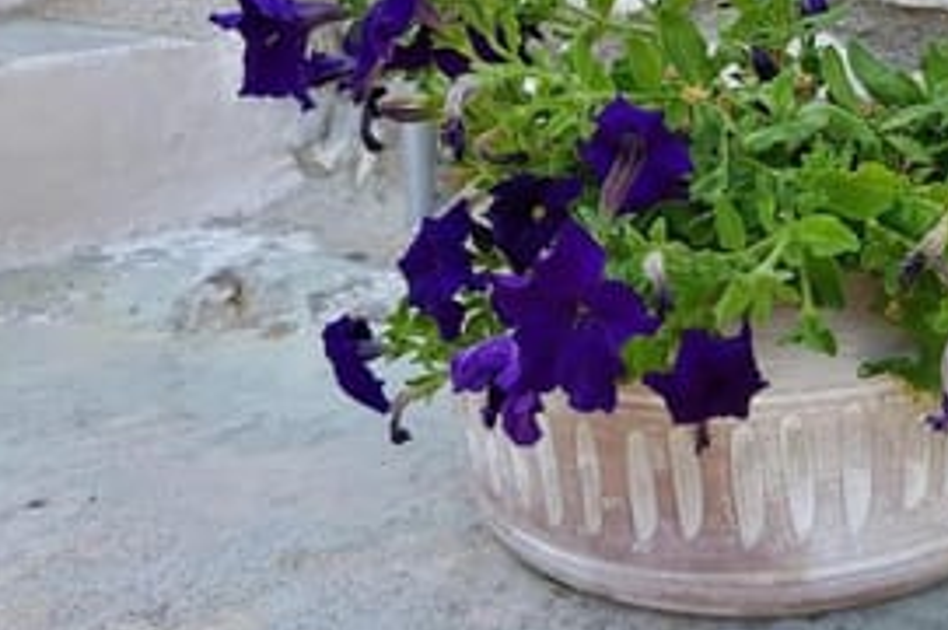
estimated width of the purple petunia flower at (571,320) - 0.074 meters
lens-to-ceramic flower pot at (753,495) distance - 1.095 meters
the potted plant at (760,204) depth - 1.063 meters
